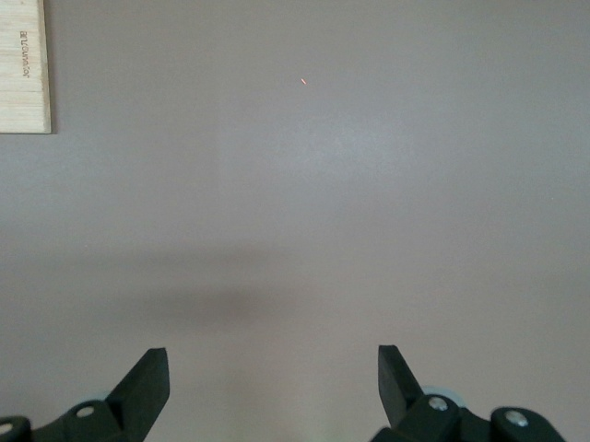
How much is the distance from the point at (187, 174) to the point at (569, 133)? Report lengths in cm. Number only.

66.0

How far away does the point at (162, 234) sit from the point where this was shot? Report lengths in cm. Number only.

60.6

Does the camera see the point at (398, 389) at a greater distance than the point at (162, 241)? Write 1 for yes and 0 for no.

0

